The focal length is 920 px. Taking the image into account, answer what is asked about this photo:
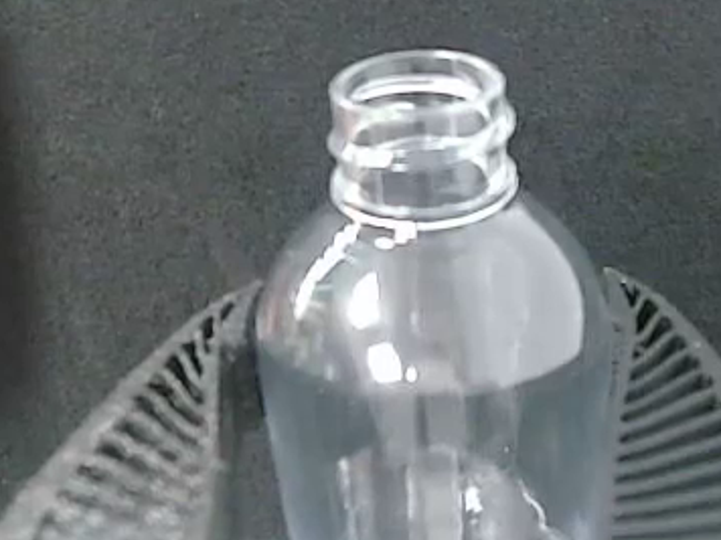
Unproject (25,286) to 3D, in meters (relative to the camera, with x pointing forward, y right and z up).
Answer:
(0.262, -0.092, -0.004)

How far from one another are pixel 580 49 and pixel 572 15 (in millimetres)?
13

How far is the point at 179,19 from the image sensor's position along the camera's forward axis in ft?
0.949

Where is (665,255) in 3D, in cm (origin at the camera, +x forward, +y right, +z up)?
(23.5, 7.9, 0.4)

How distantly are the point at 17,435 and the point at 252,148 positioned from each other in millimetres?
97

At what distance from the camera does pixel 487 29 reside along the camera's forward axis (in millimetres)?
270

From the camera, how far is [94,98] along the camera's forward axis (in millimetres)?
282

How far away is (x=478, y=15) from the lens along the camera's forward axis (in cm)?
27.3

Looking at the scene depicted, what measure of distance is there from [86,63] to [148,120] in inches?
1.25

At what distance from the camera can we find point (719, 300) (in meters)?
0.229

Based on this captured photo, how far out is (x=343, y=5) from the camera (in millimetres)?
282

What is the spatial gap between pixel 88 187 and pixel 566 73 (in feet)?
0.467

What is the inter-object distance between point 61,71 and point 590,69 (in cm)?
16.2

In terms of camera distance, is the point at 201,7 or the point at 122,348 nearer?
the point at 122,348

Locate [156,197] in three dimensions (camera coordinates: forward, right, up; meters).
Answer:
(0.266, -0.058, 0.021)

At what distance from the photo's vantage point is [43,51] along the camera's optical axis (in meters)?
0.293

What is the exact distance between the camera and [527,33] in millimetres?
267

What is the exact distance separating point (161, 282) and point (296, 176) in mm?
47

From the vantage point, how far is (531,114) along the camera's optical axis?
25.7cm
